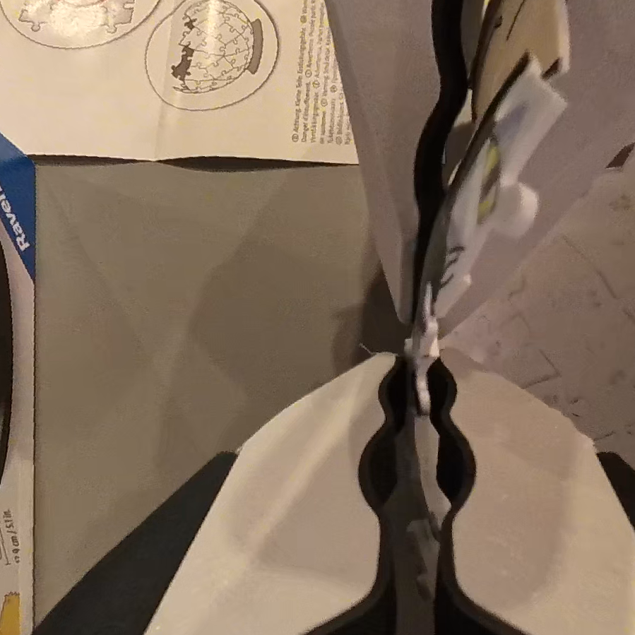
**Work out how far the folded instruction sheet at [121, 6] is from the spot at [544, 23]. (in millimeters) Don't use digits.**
two hundred eleven millimetres

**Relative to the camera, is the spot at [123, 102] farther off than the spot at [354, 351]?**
yes

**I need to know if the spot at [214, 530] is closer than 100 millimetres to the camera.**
yes

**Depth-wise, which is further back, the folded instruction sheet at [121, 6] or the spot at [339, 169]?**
the folded instruction sheet at [121, 6]

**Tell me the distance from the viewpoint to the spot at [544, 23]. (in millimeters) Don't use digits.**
eighty-three millimetres

